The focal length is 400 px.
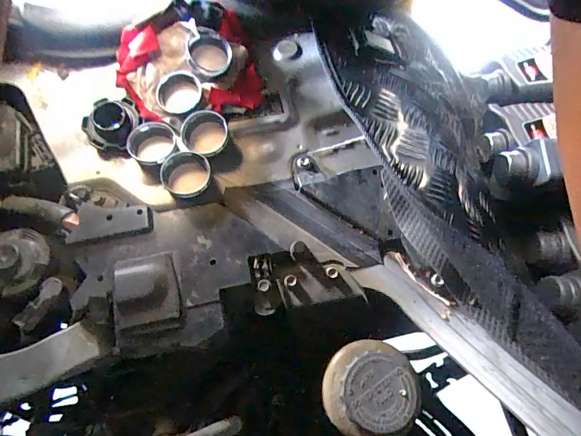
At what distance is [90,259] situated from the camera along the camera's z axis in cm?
38.3

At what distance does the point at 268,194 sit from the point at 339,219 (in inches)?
3.15

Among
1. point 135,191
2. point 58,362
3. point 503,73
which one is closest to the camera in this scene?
point 58,362

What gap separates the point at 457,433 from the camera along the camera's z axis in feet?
1.332

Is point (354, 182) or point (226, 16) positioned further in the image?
point (226, 16)

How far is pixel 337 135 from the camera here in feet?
1.524

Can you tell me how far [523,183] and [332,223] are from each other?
0.275 metres

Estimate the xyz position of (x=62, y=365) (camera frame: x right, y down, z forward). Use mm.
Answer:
(-206, 134, 359)

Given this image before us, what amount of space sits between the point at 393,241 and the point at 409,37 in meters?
0.316

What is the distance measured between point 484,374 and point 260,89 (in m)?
0.378

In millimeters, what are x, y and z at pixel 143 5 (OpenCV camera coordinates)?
(-416, -601, 1117)

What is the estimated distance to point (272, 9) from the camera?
0.509 meters

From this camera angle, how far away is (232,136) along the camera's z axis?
44.8 centimetres

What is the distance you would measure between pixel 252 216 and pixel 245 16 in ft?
0.880

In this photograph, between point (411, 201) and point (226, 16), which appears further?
point (226, 16)

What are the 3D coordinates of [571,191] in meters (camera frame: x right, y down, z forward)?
(0.137, -0.013, 0.193)

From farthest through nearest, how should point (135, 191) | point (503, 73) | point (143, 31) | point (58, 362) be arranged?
point (503, 73) > point (143, 31) > point (135, 191) > point (58, 362)

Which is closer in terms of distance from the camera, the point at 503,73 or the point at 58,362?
the point at 58,362

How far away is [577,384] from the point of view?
307 mm

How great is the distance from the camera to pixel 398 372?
13.59 inches

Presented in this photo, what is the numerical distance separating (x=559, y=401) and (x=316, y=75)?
40.5 centimetres

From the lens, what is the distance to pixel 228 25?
0.488 meters

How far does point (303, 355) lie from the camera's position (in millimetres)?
484
